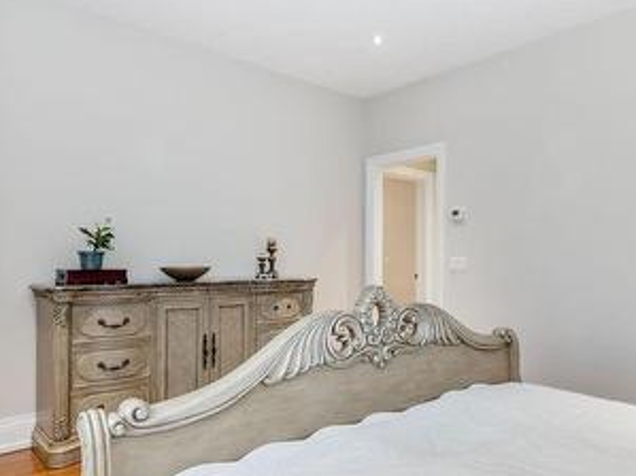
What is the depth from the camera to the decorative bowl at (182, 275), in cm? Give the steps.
Edges: (160, 270), (210, 270)
True size parallel to the image plane ≈ 30.6 cm
Apparent size = 210 - 160 = 50 px
Focal length ≈ 540 px
Depth = focal length × true size / apparent size = 540 × 30.6 / 50 = 330.5 cm
